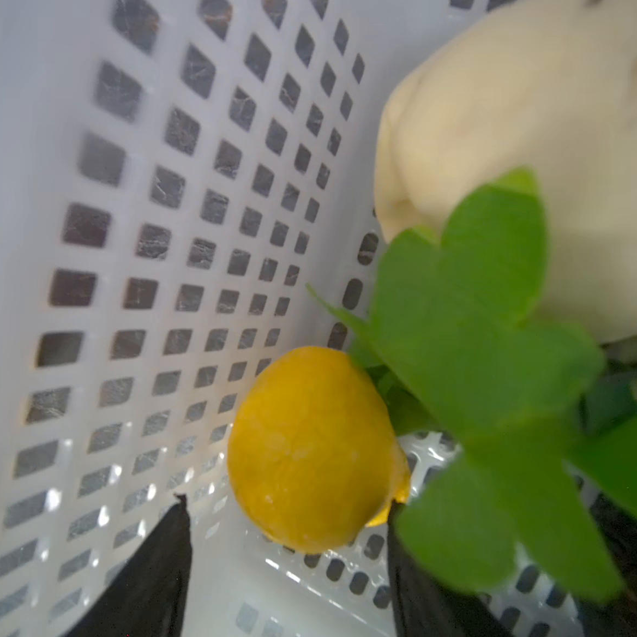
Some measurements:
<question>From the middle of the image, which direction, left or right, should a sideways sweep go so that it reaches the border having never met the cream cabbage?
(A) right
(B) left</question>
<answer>B</answer>
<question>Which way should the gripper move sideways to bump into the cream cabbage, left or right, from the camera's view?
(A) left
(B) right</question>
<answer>B</answer>
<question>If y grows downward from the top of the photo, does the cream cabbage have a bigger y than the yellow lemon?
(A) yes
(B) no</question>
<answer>B</answer>
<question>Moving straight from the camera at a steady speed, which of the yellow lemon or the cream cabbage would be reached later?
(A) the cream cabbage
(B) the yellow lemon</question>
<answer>B</answer>
